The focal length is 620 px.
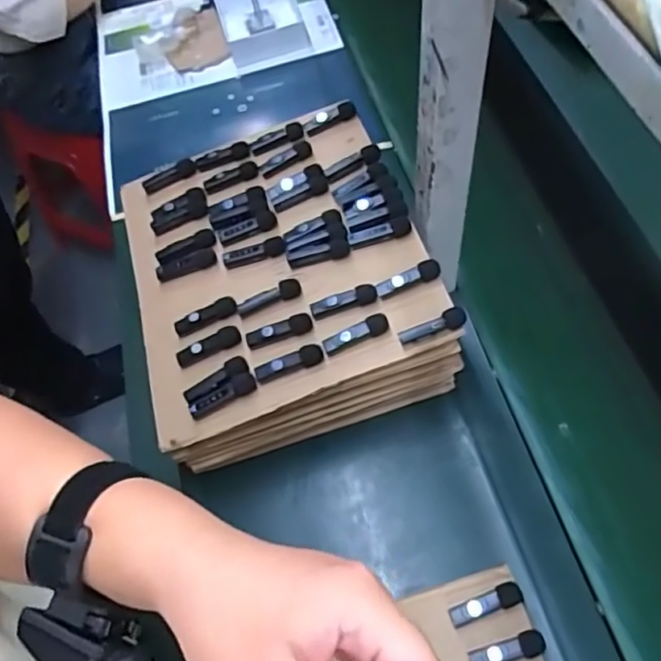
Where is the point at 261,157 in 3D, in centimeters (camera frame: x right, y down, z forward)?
(-8.0, -20.1, 71.2)

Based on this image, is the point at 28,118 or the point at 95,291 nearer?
the point at 28,118

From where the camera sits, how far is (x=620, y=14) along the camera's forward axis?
0.289 metres

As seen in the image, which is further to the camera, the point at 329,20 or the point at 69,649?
the point at 329,20

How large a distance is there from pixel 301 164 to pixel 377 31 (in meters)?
1.218

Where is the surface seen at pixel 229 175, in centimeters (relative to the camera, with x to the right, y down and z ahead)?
(-11.5, -17.7, 70.1)

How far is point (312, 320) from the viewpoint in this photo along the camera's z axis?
1.957 ft

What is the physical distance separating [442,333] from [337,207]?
7.09 inches

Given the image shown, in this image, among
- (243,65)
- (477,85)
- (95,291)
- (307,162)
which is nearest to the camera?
(477,85)

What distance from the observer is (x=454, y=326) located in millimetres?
564

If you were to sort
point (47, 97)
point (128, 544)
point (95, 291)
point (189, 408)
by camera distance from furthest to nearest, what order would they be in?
1. point (95, 291)
2. point (47, 97)
3. point (189, 408)
4. point (128, 544)

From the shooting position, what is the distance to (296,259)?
0.630 metres

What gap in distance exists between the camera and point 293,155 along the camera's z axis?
0.697 m

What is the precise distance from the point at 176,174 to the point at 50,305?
1138mm

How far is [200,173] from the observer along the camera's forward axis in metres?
0.717

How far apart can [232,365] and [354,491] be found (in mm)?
184

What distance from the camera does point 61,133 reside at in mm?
1326

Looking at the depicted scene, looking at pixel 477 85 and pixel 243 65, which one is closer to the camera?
pixel 477 85

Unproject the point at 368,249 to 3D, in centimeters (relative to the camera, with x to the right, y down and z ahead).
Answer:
(3.9, -8.3, 62.6)

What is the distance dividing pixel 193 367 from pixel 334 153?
0.931ft

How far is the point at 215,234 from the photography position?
66.9 cm

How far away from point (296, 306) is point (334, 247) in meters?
0.073

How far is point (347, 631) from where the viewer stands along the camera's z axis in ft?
0.767
